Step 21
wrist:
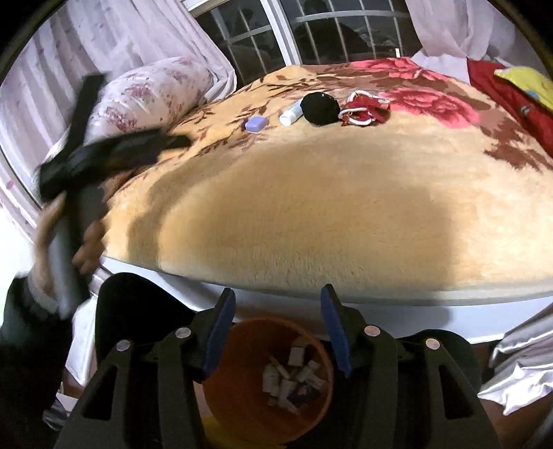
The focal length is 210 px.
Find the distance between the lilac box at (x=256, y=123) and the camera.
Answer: ~320 mm.
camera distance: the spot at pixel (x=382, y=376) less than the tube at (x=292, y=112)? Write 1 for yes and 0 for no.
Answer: 1
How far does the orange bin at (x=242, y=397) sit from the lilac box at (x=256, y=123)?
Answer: ~571 mm.
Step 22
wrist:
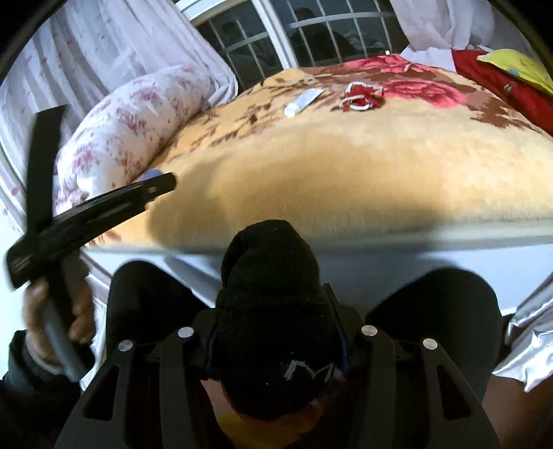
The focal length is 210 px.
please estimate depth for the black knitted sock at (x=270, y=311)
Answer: ~78 mm.
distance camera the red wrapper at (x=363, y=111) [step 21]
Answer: ~245 mm.
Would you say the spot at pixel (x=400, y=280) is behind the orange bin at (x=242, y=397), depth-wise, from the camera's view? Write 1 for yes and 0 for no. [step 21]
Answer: 0
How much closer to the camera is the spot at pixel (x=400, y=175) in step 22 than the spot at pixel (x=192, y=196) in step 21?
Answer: 78 mm.
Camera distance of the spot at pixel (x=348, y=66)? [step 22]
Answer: ~486 mm.
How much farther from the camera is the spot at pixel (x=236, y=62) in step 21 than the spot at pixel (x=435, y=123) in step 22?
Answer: 491 mm.
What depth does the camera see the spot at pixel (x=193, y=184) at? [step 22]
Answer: ~229 mm.
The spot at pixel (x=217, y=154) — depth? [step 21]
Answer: ~293 mm.
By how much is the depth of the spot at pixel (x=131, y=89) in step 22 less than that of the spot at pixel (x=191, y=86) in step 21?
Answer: 146 mm.
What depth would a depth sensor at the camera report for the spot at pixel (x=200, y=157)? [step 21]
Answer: ~303 mm.
